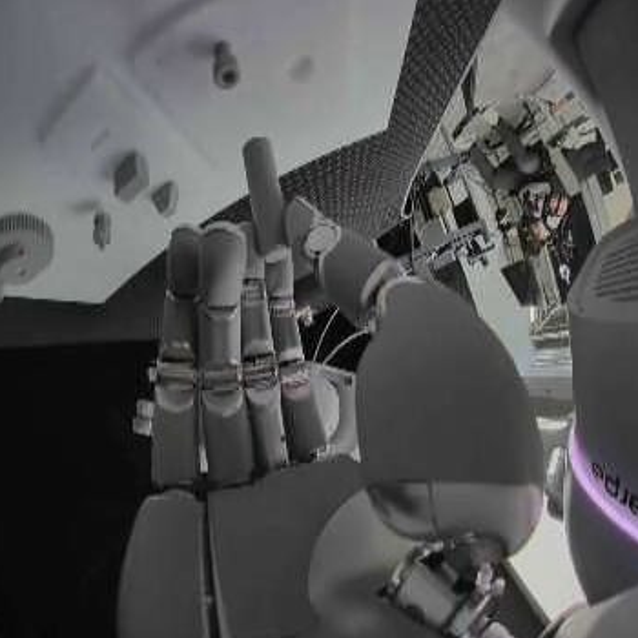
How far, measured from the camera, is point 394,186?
0.374 m

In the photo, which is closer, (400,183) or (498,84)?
(400,183)

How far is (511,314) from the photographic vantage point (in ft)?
9.562

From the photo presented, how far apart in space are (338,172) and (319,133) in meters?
0.084

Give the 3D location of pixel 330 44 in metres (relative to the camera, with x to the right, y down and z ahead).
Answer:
(0.005, -0.134, 0.113)

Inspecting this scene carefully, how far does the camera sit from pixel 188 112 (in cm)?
11.5

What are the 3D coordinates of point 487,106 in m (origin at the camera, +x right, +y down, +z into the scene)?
(1.337, -1.374, 1.381)

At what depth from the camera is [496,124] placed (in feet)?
5.447

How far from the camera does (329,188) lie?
299mm

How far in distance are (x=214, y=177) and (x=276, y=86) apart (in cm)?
8.5

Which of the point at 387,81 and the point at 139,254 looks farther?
the point at 139,254

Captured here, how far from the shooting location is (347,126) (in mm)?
196

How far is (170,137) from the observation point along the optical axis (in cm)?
12.4

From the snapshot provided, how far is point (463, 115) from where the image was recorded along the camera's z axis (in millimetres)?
1551

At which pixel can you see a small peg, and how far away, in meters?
(226, 62), 0.086 meters

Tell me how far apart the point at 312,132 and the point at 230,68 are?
11.3cm

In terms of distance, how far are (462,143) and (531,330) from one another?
2.529 metres

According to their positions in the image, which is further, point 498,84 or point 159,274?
point 498,84
